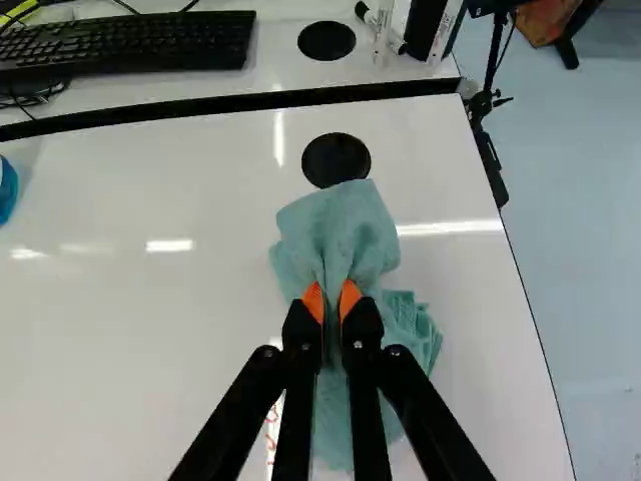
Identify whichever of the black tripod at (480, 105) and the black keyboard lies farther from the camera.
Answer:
The black tripod.
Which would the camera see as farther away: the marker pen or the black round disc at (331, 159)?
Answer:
The marker pen.
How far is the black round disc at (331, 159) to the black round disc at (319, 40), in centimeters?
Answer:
21.9 cm.
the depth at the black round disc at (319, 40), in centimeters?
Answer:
37.1 cm.
